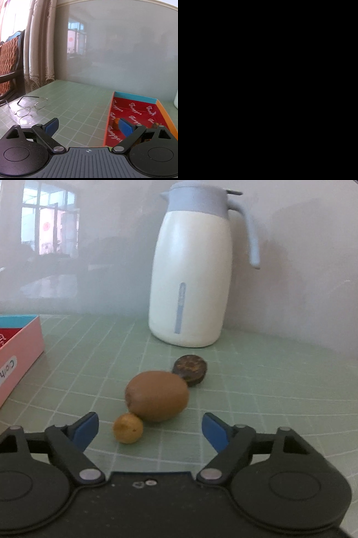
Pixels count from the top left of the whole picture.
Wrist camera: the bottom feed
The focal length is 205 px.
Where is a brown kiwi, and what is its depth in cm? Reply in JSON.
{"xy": [156, 396], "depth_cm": 17.4}
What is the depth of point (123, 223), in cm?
33.2
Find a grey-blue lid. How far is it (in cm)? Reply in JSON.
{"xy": [198, 199], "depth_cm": 20.9}
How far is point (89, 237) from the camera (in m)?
0.353
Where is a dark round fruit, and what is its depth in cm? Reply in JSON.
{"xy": [190, 370], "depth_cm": 23.1}
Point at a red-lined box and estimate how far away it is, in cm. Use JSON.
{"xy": [10, 356], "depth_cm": 20.1}
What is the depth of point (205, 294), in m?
0.275
